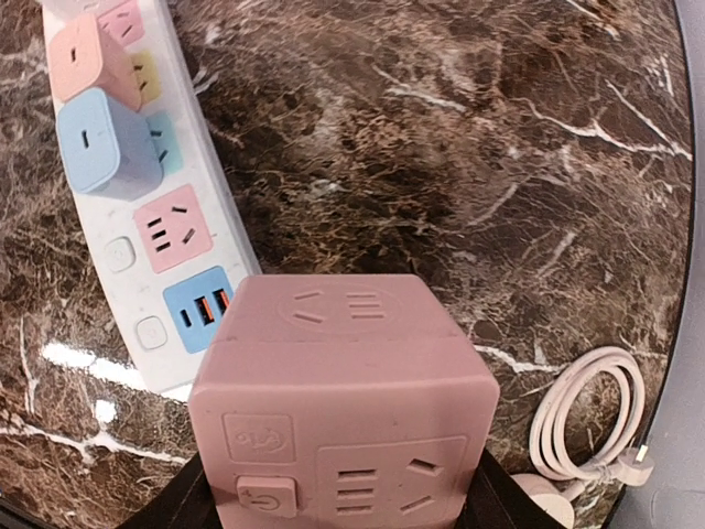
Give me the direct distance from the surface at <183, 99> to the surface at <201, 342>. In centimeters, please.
11.9 cm.
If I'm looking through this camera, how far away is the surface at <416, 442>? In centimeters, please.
6.6 cm.
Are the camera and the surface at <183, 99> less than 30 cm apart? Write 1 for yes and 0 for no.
1
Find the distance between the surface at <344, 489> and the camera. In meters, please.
0.068 m.
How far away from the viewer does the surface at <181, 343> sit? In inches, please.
6.7 in.
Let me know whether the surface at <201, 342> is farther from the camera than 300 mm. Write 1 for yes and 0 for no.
0
